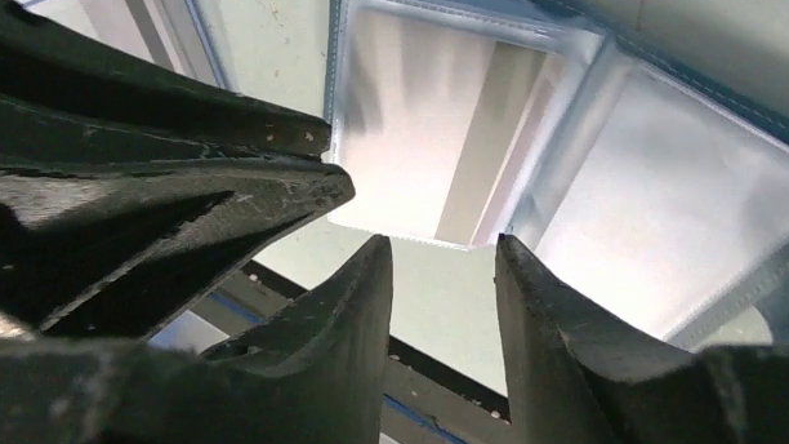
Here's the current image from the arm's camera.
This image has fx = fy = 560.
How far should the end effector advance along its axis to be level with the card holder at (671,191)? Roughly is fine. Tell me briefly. 1 cm forward.
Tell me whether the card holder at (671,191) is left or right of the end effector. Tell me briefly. Right for the card holder at (671,191).
